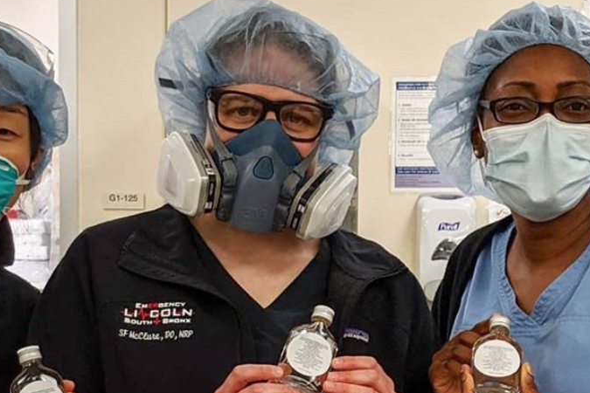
What length does the black eyeglasses seen at <260, 108> have? [m] -> It's about 0.13 m long.
wondering how long the blue bouffant surgical cap seen at <264, 61> is
[m] -> I'd guess 0.25 m.
Find the depth of the black eyeglasses seen at <260, 108>. [m] -> 1.31 m, roughly.
What's the z-distance of the blue surgical face mask seen at <543, 164> from the camera? [m] -> Roughly 1.38 m.
